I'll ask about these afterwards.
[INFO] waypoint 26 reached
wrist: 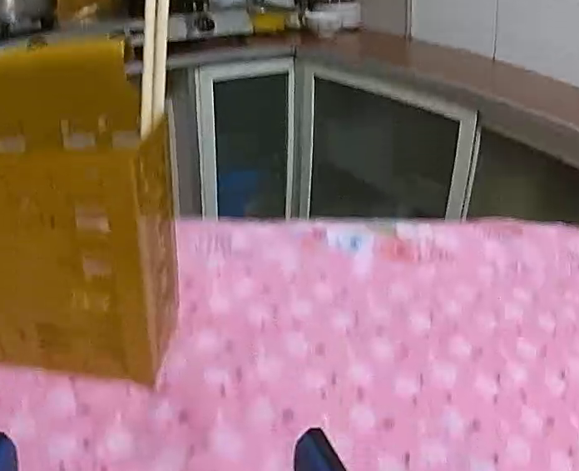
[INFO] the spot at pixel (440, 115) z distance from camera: 105.4 centimeters
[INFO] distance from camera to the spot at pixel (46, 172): 19.9 centimeters
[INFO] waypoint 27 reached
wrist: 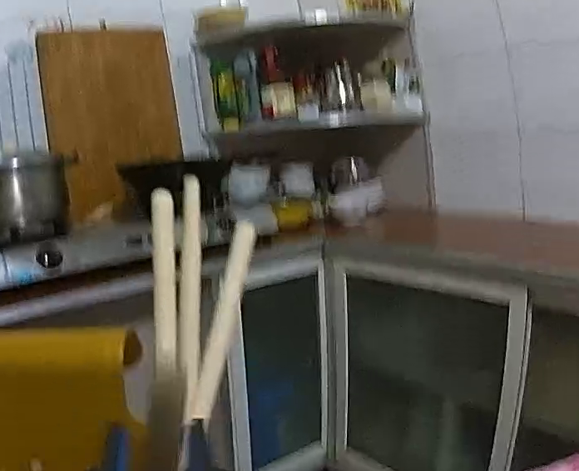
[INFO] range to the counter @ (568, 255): 93.7 centimeters
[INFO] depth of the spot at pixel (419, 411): 114.9 centimeters
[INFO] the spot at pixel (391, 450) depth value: 122.5 centimeters
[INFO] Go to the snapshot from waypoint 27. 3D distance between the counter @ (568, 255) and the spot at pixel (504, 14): 79.7 centimeters
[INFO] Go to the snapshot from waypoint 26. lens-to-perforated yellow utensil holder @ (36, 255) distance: 22.0 centimeters
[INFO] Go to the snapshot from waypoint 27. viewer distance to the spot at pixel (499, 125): 145.4 centimeters
